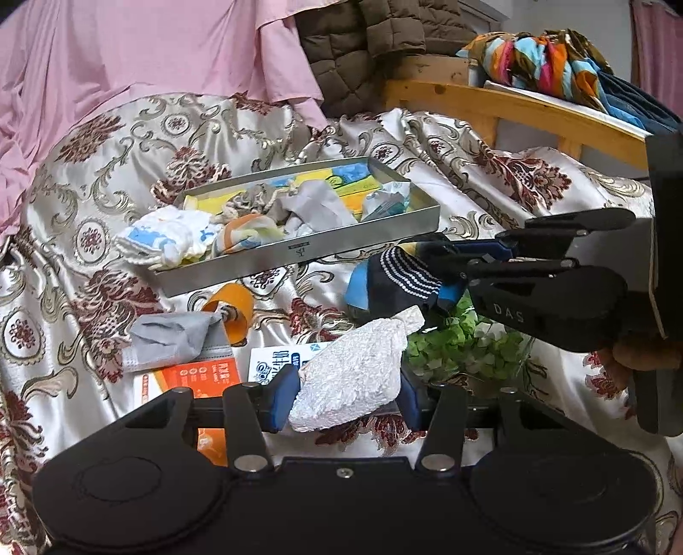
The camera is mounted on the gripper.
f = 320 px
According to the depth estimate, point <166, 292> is 33 cm from the camera.
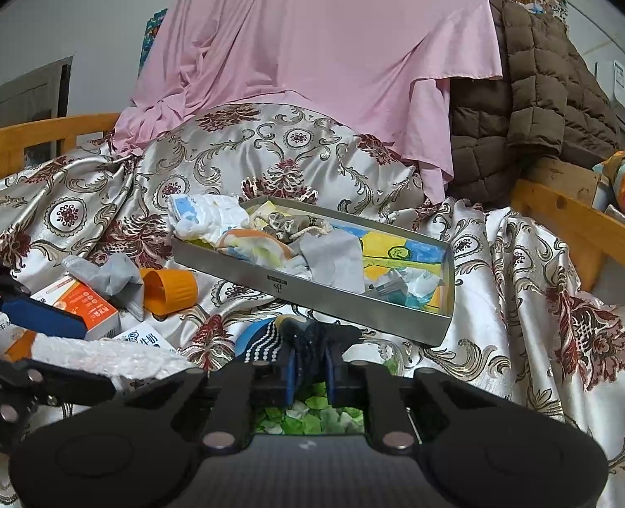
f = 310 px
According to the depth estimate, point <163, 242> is 40 cm from the camera.
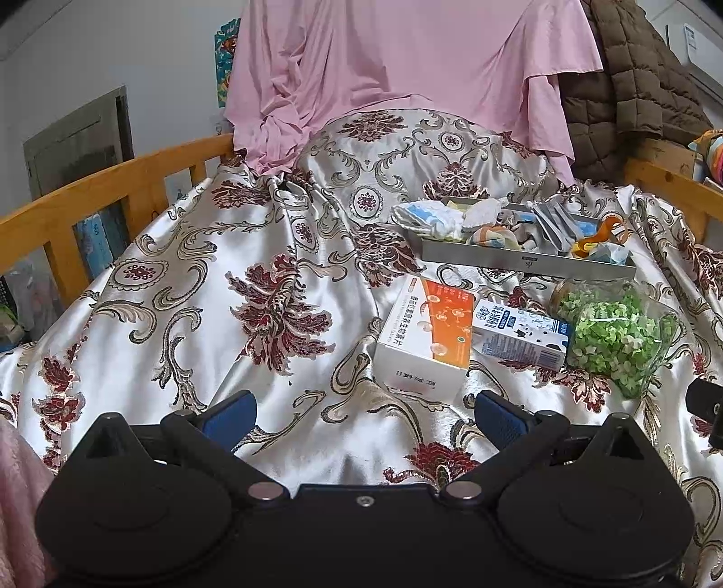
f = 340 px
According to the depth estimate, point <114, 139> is 105 cm from the camera.
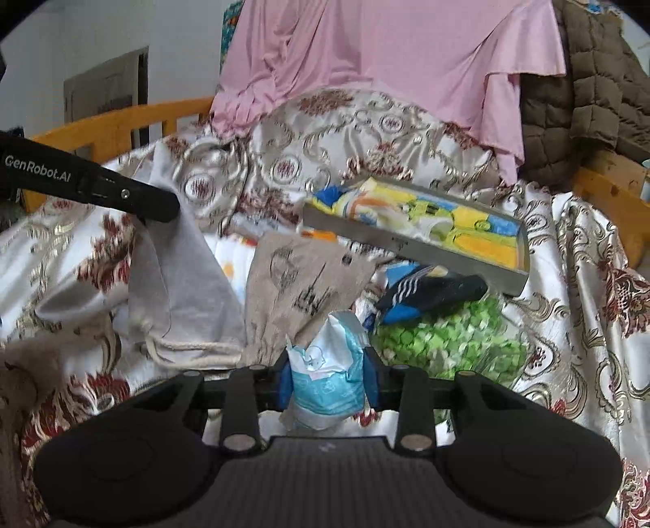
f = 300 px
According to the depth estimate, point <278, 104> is 90 cm from the camera.
